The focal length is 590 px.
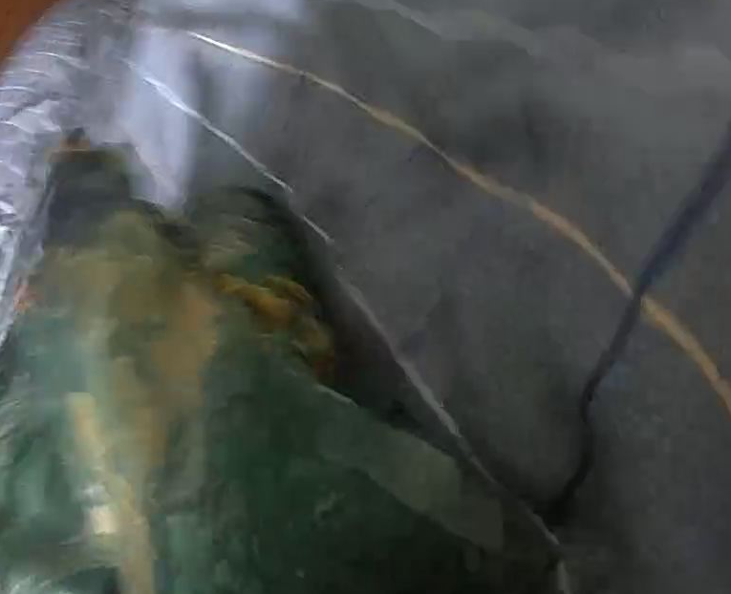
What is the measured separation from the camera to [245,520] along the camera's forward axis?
0.08 m

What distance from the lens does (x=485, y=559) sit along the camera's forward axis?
0.08 metres

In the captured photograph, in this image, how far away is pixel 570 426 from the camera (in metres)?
0.09

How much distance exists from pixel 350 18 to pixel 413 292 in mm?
125

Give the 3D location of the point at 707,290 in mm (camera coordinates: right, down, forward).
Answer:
(50, -4, 76)

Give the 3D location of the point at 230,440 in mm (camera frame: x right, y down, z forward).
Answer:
(-21, 23, 89)

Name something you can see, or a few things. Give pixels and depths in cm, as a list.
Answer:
- garment (238, 489): 8.4 cm

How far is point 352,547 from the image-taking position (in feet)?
0.26

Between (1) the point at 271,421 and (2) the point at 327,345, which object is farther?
(2) the point at 327,345

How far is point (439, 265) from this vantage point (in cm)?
12.2

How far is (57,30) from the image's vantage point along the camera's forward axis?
3.832 feet

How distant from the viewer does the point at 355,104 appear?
0.579 feet

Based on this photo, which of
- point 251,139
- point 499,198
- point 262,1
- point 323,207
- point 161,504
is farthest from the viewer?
point 262,1

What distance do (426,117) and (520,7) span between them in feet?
0.13

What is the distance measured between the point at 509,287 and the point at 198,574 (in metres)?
0.07

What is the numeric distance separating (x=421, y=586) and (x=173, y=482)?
0.141ft

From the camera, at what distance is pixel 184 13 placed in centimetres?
41.3

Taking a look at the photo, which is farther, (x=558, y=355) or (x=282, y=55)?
(x=282, y=55)
